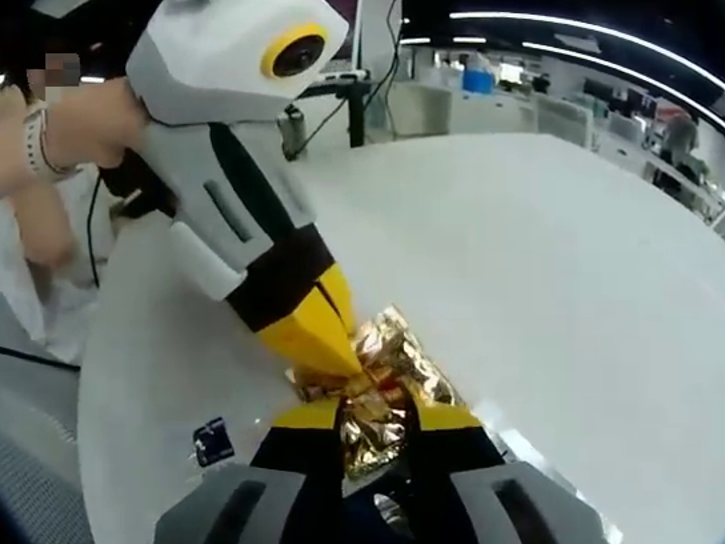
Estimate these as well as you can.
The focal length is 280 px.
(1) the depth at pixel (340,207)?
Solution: 28.0 centimeters
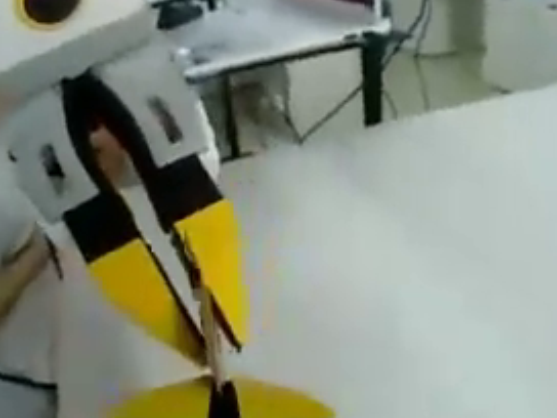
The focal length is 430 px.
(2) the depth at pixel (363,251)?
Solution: 35.7 centimeters
